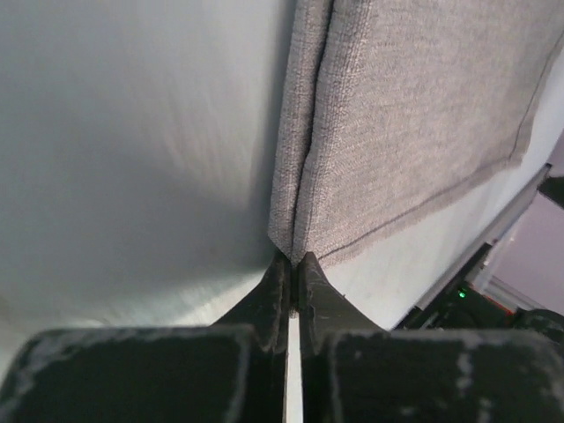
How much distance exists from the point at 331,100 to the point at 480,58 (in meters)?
0.117

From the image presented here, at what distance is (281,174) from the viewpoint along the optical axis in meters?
0.118

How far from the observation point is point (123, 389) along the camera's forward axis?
0.104 feet

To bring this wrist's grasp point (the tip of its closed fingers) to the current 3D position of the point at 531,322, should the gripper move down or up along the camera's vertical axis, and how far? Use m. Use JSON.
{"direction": "down", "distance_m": 0.104}

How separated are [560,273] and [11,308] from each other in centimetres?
82.3

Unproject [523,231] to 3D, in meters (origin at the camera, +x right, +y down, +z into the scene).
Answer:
(0.455, 0.037, 0.684)

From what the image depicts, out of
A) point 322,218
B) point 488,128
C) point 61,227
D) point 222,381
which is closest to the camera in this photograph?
point 222,381

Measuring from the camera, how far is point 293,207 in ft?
0.421

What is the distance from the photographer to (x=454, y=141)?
0.211 m

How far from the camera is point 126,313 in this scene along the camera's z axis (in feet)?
0.350

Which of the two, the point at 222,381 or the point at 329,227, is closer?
the point at 222,381

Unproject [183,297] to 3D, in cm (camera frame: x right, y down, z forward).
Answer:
(-3.1, 2.7, 12.0)

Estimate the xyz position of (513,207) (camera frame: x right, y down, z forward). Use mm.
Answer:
(331, -6, 522)

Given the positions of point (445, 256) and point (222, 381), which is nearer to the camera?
point (222, 381)

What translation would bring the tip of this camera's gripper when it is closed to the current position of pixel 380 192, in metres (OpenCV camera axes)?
(0.039, -0.027, 0.024)

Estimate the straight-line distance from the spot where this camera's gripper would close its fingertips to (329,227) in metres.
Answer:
0.017

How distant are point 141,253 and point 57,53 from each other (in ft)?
0.167

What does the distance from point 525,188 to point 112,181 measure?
0.601m

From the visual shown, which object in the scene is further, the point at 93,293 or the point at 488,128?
the point at 488,128

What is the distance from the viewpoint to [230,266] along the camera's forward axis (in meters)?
0.129

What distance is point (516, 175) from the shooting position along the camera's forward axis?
0.433 metres

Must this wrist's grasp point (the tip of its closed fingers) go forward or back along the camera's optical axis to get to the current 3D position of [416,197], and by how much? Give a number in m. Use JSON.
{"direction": "forward", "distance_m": 0.064}

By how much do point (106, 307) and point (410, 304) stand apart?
323 mm

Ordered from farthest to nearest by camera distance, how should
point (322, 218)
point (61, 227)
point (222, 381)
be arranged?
point (322, 218) > point (61, 227) > point (222, 381)

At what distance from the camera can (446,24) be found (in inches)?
5.61

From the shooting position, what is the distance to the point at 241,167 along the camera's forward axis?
0.356 ft

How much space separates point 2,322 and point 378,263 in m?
0.195
